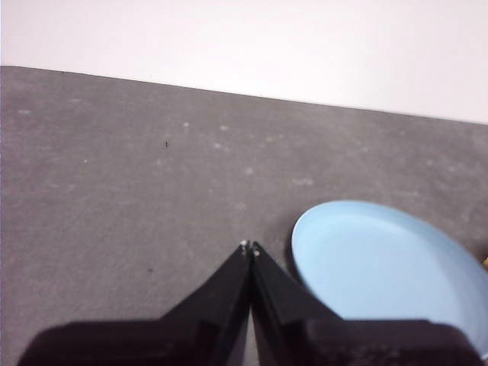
### fingertips to the plate at (389, 267) under 5 inches?
no

